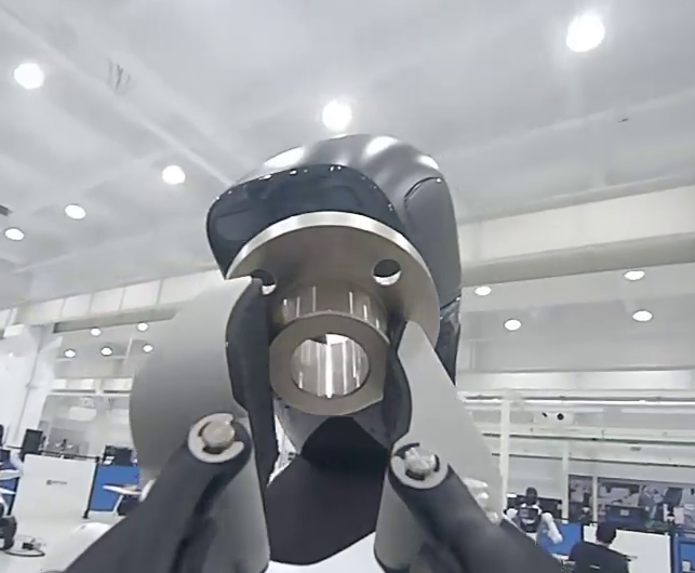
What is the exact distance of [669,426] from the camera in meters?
7.503

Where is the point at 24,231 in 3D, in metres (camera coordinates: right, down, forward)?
(-4.524, -0.782, 7.002)

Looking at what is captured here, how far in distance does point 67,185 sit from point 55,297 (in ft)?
6.497

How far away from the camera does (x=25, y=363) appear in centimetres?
687.1

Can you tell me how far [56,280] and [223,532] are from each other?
8.522 meters

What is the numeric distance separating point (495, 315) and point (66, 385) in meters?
6.314

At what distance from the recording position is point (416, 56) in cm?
465.7

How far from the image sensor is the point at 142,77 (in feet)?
16.063

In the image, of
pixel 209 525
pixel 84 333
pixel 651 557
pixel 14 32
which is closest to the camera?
pixel 209 525

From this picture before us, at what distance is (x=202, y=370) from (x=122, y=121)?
19.549ft

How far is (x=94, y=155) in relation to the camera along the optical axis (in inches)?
226.48

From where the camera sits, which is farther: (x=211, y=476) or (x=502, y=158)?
(x=502, y=158)

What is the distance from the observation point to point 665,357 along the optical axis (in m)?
7.487

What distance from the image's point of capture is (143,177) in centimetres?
603.0

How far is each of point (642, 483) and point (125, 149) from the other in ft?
26.622

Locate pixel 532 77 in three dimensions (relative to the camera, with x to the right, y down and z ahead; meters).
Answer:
(1.624, -1.835, 4.772)

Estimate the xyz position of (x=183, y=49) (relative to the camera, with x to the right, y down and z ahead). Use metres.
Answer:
(-1.457, -2.103, 4.657)

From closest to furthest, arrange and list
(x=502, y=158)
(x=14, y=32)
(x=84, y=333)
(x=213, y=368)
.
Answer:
(x=213, y=368), (x=14, y=32), (x=502, y=158), (x=84, y=333)

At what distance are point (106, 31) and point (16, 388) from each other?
4884 millimetres

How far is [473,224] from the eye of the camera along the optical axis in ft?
21.375

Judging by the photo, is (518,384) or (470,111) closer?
(470,111)

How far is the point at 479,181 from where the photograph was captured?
231.67 inches

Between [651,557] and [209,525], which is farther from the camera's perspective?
[651,557]
